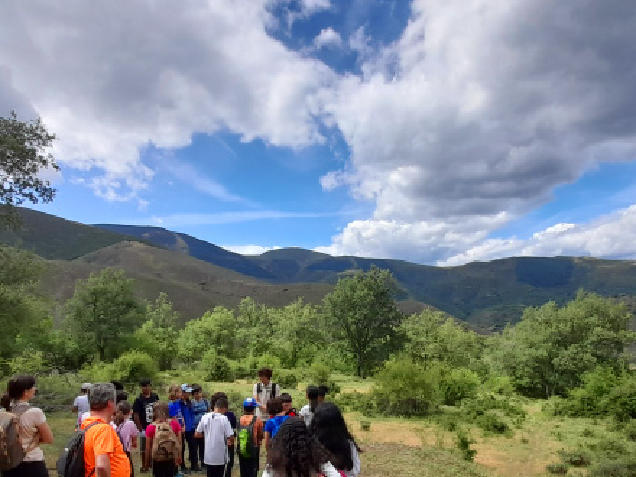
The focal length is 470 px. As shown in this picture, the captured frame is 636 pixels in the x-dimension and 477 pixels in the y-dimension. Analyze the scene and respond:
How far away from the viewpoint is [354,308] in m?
37.7

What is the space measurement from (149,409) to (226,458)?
2.75 metres

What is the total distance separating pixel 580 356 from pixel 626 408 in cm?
1052

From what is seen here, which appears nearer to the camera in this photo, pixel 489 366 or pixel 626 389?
pixel 626 389

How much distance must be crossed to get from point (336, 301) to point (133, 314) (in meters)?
16.7

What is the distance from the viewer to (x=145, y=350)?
121 feet

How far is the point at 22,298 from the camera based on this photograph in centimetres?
1571

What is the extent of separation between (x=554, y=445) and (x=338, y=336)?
23606 mm

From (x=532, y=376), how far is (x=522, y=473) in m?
19.6

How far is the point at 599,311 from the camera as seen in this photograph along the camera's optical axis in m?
37.3

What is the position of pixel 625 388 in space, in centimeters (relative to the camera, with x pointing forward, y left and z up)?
(2127, -1439, -716)

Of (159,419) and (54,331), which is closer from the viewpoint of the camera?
(159,419)

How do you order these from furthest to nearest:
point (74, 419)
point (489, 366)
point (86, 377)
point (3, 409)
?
point (489, 366), point (86, 377), point (74, 419), point (3, 409)

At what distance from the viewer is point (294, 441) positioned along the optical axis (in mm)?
3995

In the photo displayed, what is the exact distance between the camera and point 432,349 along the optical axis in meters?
40.6

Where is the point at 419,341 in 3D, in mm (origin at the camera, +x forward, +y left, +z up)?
(42555, -9416, -9899)

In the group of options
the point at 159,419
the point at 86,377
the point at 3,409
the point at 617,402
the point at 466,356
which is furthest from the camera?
the point at 466,356

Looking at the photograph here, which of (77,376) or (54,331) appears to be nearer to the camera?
(77,376)

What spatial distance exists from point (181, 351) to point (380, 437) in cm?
2960

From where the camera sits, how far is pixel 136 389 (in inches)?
1083

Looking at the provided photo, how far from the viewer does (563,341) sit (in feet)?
105

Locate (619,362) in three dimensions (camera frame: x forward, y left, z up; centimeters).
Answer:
(3141, -2067, -873)

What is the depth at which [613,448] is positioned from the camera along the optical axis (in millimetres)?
13699
